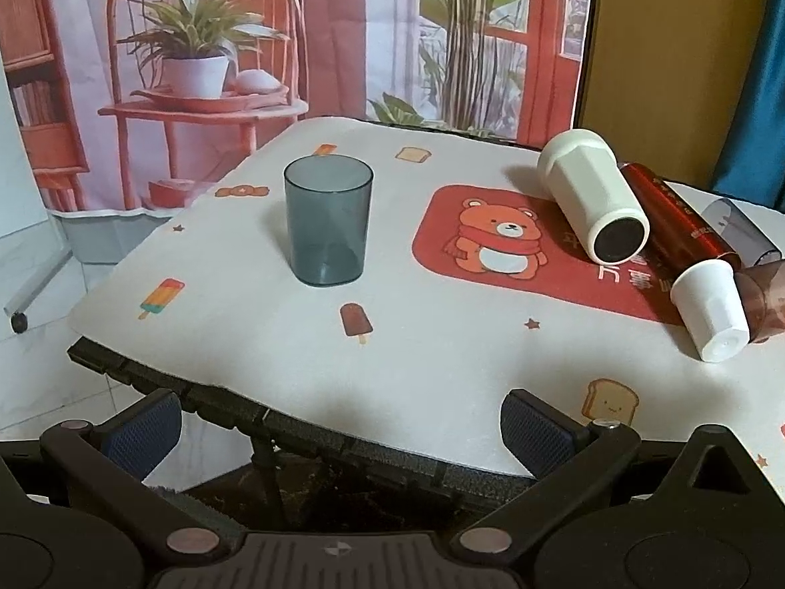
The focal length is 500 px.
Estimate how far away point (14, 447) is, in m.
0.084
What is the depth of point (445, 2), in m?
0.722
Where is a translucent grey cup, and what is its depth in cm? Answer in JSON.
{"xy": [326, 189], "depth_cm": 37.5}
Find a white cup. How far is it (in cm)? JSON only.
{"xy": [704, 295], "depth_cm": 32.2}
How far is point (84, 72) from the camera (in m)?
0.883
